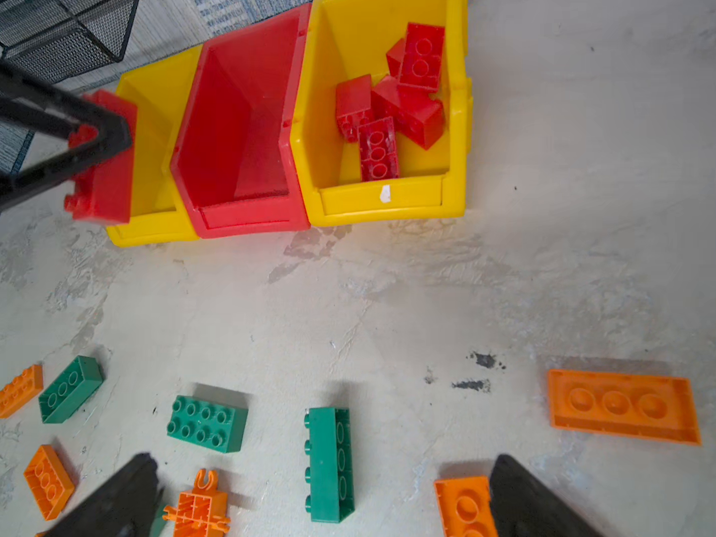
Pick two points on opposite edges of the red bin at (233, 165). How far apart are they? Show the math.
Actual size ≈ 18.2 cm
Edge pixels: (239, 234), (240, 30)
Size in the image = √((240 − 239)² + (234 − 30)²) = 204 px
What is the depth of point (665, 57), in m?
0.24
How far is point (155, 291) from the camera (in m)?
0.38
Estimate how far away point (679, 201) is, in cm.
21.6
